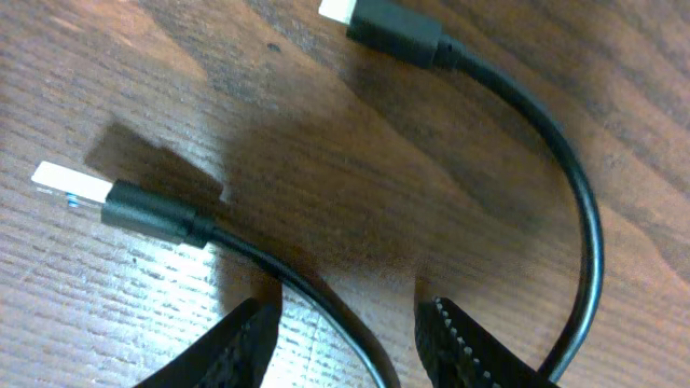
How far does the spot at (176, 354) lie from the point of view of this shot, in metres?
0.097 m
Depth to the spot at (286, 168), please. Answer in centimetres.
8.8 cm
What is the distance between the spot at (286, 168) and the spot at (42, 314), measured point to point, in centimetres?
7.5 cm
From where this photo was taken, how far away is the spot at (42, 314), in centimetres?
9.1 cm
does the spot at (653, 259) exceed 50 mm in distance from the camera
yes
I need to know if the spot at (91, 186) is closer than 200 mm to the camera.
yes
